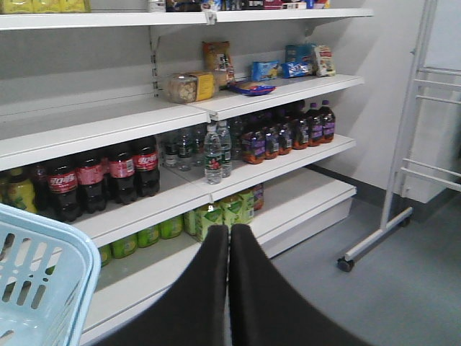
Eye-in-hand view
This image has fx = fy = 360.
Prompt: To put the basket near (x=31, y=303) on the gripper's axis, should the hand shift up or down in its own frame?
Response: down

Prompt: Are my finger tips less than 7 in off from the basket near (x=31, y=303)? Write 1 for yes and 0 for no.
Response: 0

